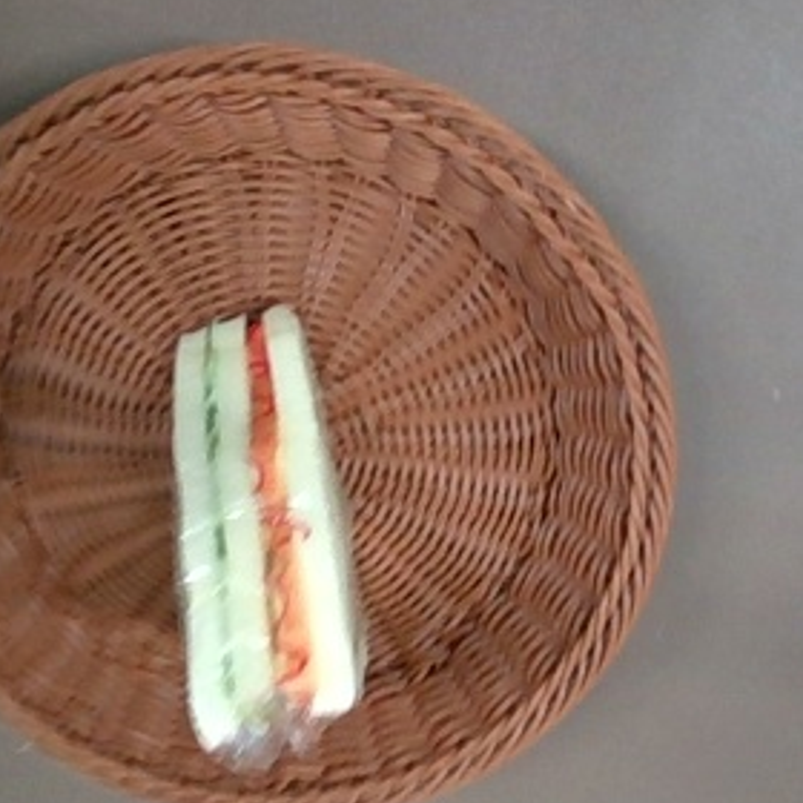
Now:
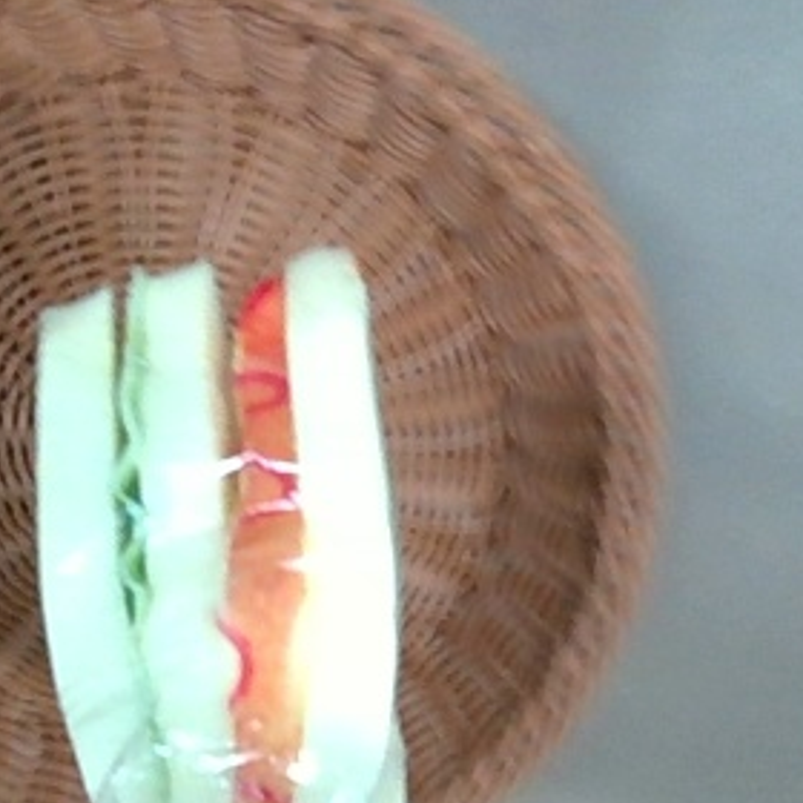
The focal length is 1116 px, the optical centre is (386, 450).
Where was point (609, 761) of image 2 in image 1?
[647, 696]
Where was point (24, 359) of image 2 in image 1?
[165, 380]
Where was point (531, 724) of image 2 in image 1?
[578, 661]
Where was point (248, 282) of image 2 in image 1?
[339, 315]
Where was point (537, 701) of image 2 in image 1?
[582, 643]
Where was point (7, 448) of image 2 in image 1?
[153, 451]
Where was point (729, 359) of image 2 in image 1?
[735, 360]
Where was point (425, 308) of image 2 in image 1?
[486, 327]
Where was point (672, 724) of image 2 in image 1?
[699, 664]
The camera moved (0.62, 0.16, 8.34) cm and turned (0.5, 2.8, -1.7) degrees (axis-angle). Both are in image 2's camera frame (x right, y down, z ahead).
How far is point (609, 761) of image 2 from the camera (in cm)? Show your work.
In image 1: (647, 696)
Lens distortion: small
Without the rotation = (647, 696) rotated by (-0.5, -2.8, 1.7) degrees = (583, 710)
Parallax in y = 710 - 761 = -51 px
Pixels from centre = 710 - 450 = 260 px
Depth = (focal length × move down - pixels from centre × move ahead) / parallax = (1116 × 0.16 - 260 × 8.34) / (-51) = (178.56 - 2168.4) / (-51) = -1989.84 / (-51) = 39.0 cm
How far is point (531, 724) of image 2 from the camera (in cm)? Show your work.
In image 1: (578, 661)
Lens distortion: small
Without the rotation = (578, 661) rotated by (-0.5, -2.8, 1.7) degrees = (516, 674)
Parallax in y = 674 - 724 = -50 px
Pixels from centre = 674 - 450 = 224 px
Depth = (focal length × move down - pixels from centre × move ahead) / parallax = (1116 × 0.16 - 224 × 8.34) / (-50) = (178.56 - 1868.16) / (-50) = -1689.6 / (-50) = 33.8 cm
